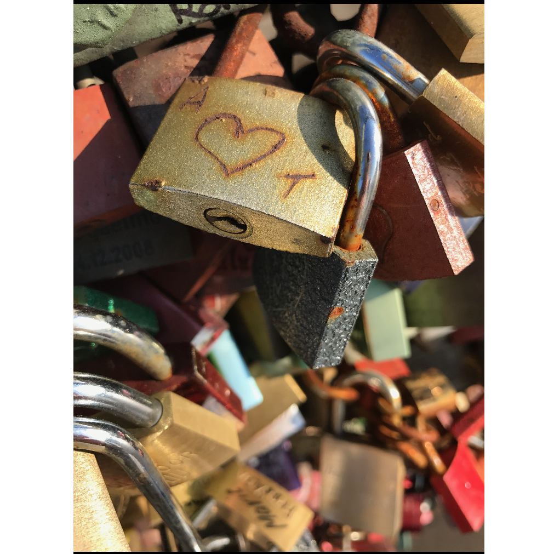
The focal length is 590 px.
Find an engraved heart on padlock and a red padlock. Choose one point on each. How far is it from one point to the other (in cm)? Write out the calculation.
Engraved heart on padlock: pixel (238, 144), depth ≈ 11.3 cm
Red padlock: pixel (101, 160), depth ≈ 14.0 cm
Offset in the image plane ≈ 3.4 cm
Depth offset = 14.0 - 11.3 = 2.7 cm
Total distance = sqrt(offset in the image plane^2 + depth offset^2) = sqrt(3.4^2 + 2.7^2) = 4.3 cm
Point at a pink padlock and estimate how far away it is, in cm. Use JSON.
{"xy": [464, 473], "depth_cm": 20.5}
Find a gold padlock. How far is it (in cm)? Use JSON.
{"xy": [250, 165], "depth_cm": 11.2}
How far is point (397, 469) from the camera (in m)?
0.205
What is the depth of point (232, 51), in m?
0.138
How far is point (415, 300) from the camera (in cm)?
19.3
